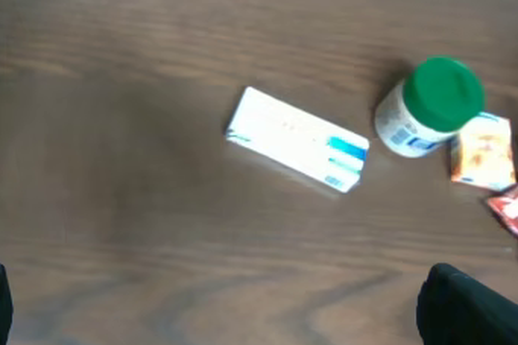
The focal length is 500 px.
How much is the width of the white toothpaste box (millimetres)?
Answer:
Around 53 mm, I'd say.
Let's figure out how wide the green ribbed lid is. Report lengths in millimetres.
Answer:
Approximately 62 mm.
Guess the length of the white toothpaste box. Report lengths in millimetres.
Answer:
Best guess, 123 mm.
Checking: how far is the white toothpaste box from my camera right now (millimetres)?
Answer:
Its depth is about 446 mm.
